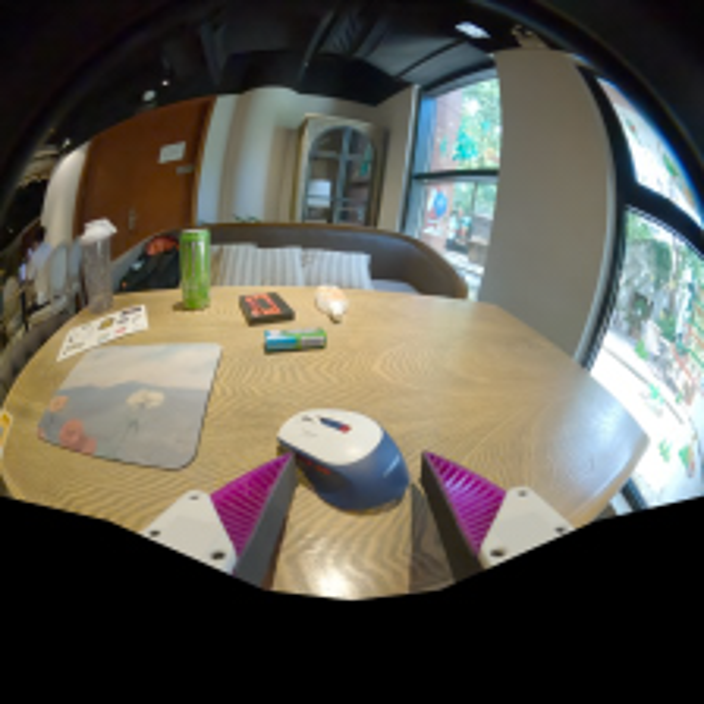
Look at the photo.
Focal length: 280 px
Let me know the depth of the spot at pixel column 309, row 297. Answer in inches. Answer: 22.3
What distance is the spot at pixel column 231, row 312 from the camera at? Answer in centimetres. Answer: 45.6
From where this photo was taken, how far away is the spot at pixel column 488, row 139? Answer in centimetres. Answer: 123.2
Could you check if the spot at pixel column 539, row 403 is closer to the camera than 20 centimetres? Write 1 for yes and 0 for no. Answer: 0
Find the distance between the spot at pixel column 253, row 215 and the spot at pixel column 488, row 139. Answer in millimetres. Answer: 2249
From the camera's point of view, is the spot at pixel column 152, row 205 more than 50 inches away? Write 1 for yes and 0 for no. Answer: 1
